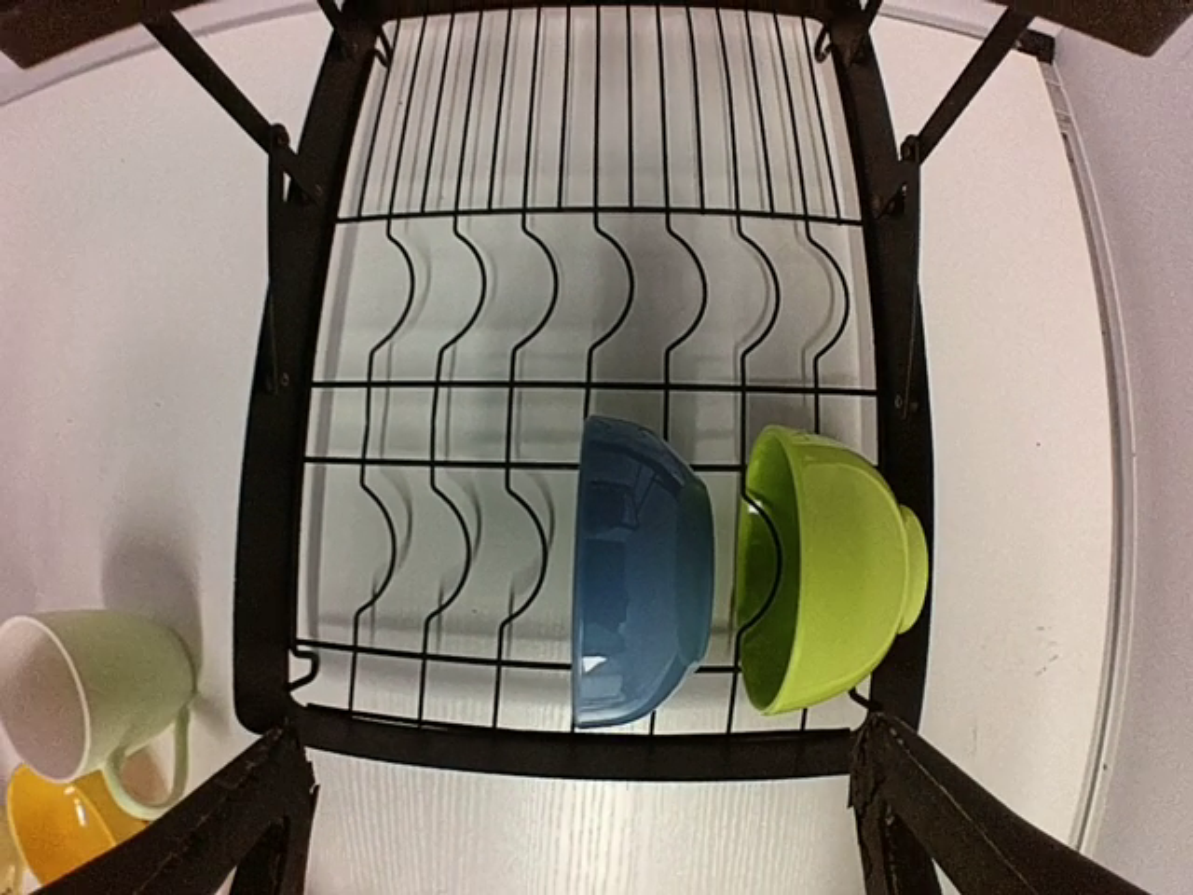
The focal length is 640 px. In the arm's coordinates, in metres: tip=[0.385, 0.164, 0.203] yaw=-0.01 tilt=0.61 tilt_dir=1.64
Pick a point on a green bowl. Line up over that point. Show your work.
Green bowl: pixel (830, 550)
Going straight down, the gripper lands at: (596, 663)
Offset right in the picture ≈ 0.074 m
Offset up in the picture ≈ 0.033 m
Picture right, in the arm's axes = (cos(yaw), sin(yaw)) = (cos(-0.01), sin(-0.01)) = (1.000, -0.010)
Picture up, in the arm's axes = (-sin(yaw), cos(yaw)) = (0.010, 1.000)
Move = offset right × picture right + offset up × picture up = 0.074 × (1.000, -0.010) + 0.033 × (0.010, 1.000) = (0.074, 0.032) m
Target = tip + move = (0.385, 0.164) + (0.074, 0.032) = (0.459, 0.196) m
Length of the move = √(0.074² + 0.032²) = 0.081 m
Lined up before moving (within 0.02 m)? 0.081 ≥ 0.02, so no
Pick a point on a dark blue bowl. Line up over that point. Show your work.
Dark blue bowl: pixel (644, 511)
Going straight down, the gripper lands at: (596, 663)
Offset right in the picture ≈ 0.015 m
Offset up in the picture ≈ 0.047 m
Picture right, in the arm's axes = (cos(yaw), sin(yaw)) = (cos(-0.01), sin(-0.01)) = (1.000, -0.010)
Picture up, in the arm's axes = (-sin(yaw), cos(yaw)) = (0.010, 1.000)
Move = offset right × picture right + offset up × picture up = 0.015 × (1.000, -0.010) + 0.047 × (0.010, 1.000) = (0.015, 0.047) m
Target = tip + move = (0.385, 0.164) + (0.015, 0.047) = (0.400, 0.211) m
Length of the move = √(0.015² + 0.047²) = 0.049 m
Lined up before moving (within 0.02 m)? 0.049 ≥ 0.02, so no
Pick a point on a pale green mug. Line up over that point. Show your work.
Pale green mug: pixel (94, 679)
Going straight down, the gripper lands at: (596, 663)
Offset right in the picture ≈ -0.227 m
Offset up in the picture ≈ -0.031 m
Picture right, in the arm's axes = (cos(yaw), sin(yaw)) = (cos(-0.01), sin(-0.01)) = (1.000, -0.010)
Picture up, in the arm's axes = (-sin(yaw), cos(yaw)) = (0.010, 1.000)
Move = offset right × picture right + offset up × picture up = -0.227 × (1.000, -0.010) + (-0.031) × (0.010, 1.000) = (-0.227, -0.029) m
Target = tip + move = (0.385, 0.164) + (-0.227, -0.029) = (0.158, 0.135) m
Length of the move = √((-0.227)² + (-0.029)²) = 0.229 m
Lined up before moving (within 0.02 m)? 0.229 ≥ 0.02, so no
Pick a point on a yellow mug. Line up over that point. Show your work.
Yellow mug: pixel (84, 828)
Going straight down, the gripper lands at: (596, 663)
Offset right in the picture ≈ -0.337 m
Offset up in the picture ≈ -0.163 m
Picture right, in the arm's axes = (cos(yaw), sin(yaw)) = (cos(-0.01), sin(-0.01)) = (1.000, -0.010)
Picture up, in the arm's axes = (-sin(yaw), cos(yaw)) = (0.010, 1.000)
Move = offset right × picture right + offset up × picture up = -0.337 × (1.000, -0.010) + (-0.163) × (0.010, 1.000) = (-0.339, -0.160) m
Target = tip + move = (0.385, 0.164) + (-0.339, -0.160) = (0.046, 0.004) m
Length of the move = √((-0.339)² + (-0.160)²) = 0.375 m
Lined up before moving (within 0.02 m)? 0.375 ≥ 0.02, so no
